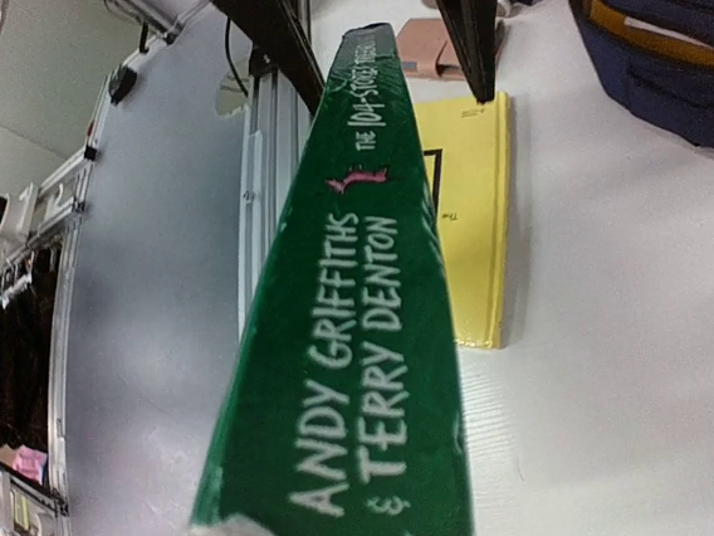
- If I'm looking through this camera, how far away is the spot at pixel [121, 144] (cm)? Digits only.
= 67.6
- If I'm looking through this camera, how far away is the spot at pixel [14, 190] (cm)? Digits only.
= 138.8
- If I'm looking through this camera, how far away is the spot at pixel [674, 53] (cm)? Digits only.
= 24.9
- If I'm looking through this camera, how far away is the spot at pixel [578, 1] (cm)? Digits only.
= 29.2
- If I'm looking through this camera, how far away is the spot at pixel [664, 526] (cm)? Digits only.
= 21.0
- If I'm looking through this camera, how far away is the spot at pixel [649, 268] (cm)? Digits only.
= 26.4
